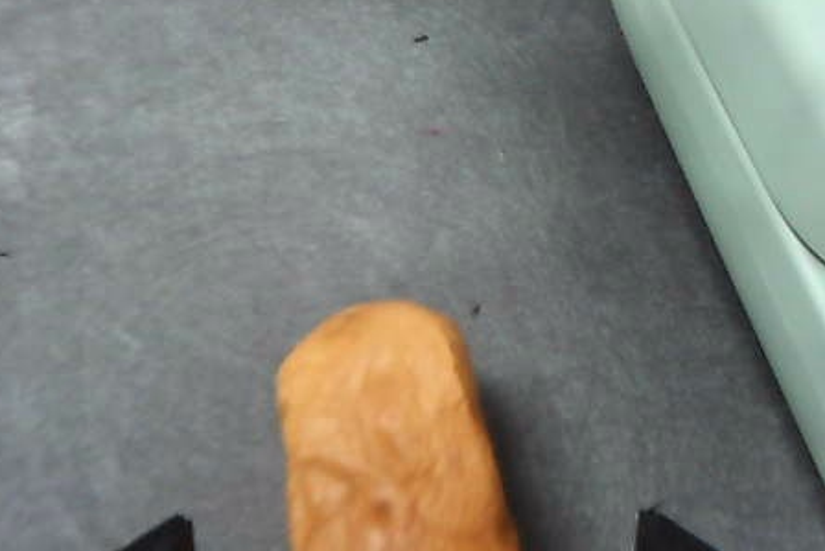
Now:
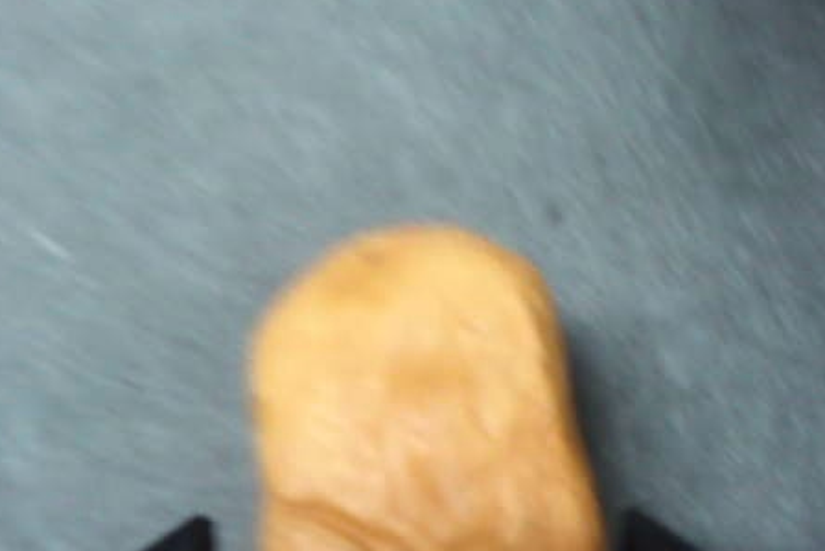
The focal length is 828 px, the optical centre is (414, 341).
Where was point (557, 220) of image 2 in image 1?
[476, 312]
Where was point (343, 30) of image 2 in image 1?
[327, 194]
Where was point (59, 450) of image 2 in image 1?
[129, 475]
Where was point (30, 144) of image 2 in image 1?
[110, 271]
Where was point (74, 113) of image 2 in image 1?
[141, 250]
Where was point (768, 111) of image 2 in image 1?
[617, 240]
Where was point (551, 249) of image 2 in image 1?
[473, 331]
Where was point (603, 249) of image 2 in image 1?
[509, 331]
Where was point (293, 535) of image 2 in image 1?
[306, 479]
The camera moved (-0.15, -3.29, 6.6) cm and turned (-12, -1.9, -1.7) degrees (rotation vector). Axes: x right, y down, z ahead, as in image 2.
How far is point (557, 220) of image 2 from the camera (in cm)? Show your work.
In image 1: (476, 312)
Lens distortion: small
Without the rotation = (476, 312) rotated by (12, 1.9, 1.7) degrees = (510, 136)
Disparity in y = 136 - 220 = -84 px
Pixels from centre = 136 - 341 = -205 px
Depth = (focal length * move down - pixels from centre * move ahead) / disparity = (828 * (-3.29) - (-205) * 6.6) / (-84) = (-2724.12 - (-1353)) / (-84) = -1371.12 / (-84) = 16.3 cm
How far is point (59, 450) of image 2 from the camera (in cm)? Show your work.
In image 1: (129, 475)
Lens distortion: small
Without the rotation = (129, 475) rotated by (12, 1.9, 1.7) degrees = (161, 292)
Disparity in y = 292 - 450 = -158 px
Pixels from centre = 292 - 341 = -49 px
Depth = (focal length * move down - pixels from centre * move ahead) / disparity = (828 * (-3.29) - (-49) * 6.6) / (-158) = (-2724.12 - (-323.4)) / (-158) = -2400.72 / (-158) = 15.2 cm
